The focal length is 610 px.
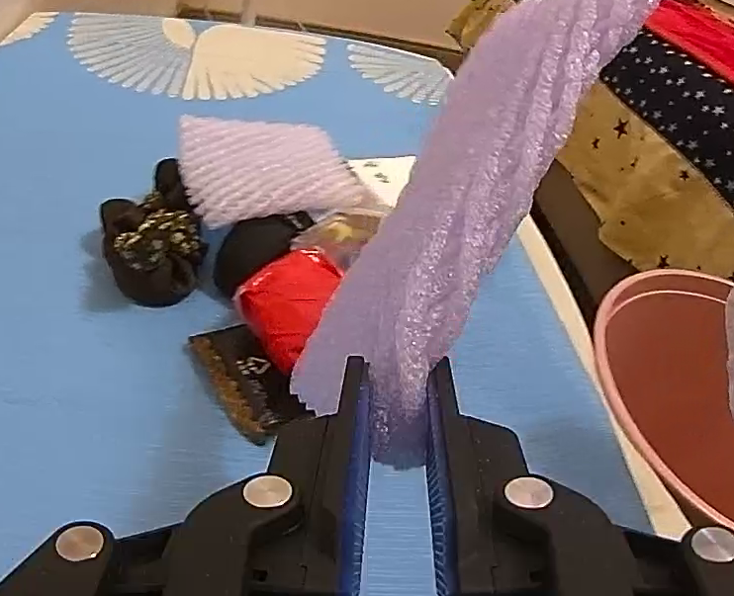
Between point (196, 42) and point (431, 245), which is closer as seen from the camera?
point (431, 245)

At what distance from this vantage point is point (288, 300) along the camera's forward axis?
0.26 meters

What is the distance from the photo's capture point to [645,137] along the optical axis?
2.047 feet

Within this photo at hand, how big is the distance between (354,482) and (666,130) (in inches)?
25.05

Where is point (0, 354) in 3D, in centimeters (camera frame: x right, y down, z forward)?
(-16.6, 3.0, 24.1)

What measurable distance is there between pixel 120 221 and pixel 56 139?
156 mm

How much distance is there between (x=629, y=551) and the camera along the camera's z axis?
67mm

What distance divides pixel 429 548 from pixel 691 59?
60.4cm

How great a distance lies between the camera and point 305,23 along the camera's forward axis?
1.54 m

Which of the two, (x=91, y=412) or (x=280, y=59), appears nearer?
(x=91, y=412)

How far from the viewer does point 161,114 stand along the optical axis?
44.6cm

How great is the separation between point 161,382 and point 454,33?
1217 millimetres

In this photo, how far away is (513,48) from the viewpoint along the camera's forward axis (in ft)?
0.41

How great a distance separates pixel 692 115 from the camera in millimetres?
550

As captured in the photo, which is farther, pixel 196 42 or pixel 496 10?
pixel 496 10

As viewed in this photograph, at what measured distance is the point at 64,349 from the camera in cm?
25.5

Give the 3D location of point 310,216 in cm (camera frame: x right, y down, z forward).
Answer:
(-3.0, -4.3, 32.0)
